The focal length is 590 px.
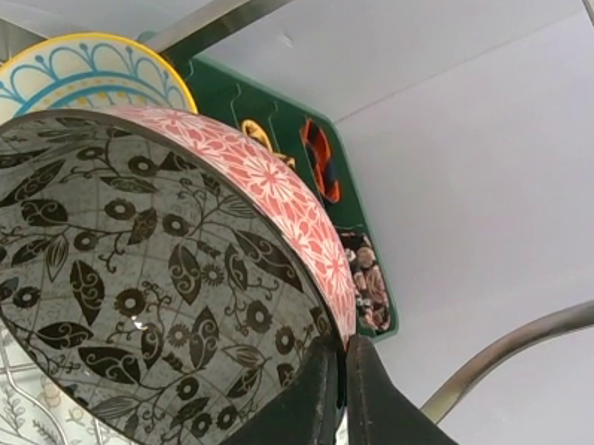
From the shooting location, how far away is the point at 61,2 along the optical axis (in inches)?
15.24

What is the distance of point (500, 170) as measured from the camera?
0.588 metres

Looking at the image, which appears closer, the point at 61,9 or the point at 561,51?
the point at 61,9

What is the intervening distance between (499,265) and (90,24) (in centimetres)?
42.1

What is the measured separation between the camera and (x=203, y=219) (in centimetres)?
19.2

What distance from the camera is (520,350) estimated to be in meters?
0.246

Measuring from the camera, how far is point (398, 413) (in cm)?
8.7

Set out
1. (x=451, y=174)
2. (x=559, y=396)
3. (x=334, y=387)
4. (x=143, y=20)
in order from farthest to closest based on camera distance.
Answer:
1. (x=451, y=174)
2. (x=559, y=396)
3. (x=143, y=20)
4. (x=334, y=387)

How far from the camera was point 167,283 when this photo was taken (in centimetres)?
20.4

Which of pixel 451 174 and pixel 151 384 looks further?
pixel 451 174

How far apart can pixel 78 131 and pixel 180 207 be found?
0.132 ft

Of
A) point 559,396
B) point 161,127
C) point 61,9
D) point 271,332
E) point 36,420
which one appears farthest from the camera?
point 559,396

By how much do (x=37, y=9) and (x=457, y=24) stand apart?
1.154 feet

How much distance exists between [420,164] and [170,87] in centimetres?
37.0

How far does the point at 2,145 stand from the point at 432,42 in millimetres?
485

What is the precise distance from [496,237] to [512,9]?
217 millimetres

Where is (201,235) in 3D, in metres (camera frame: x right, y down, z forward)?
(-0.031, 0.005, 0.196)

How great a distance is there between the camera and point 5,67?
0.283 metres

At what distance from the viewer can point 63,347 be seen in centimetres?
19.5

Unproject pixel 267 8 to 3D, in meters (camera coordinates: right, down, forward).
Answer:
(-0.019, -0.146, 0.416)

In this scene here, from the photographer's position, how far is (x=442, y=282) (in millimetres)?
608

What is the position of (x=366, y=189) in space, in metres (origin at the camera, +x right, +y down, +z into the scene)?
(0.079, -0.036, 0.655)

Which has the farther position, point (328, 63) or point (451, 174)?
point (451, 174)
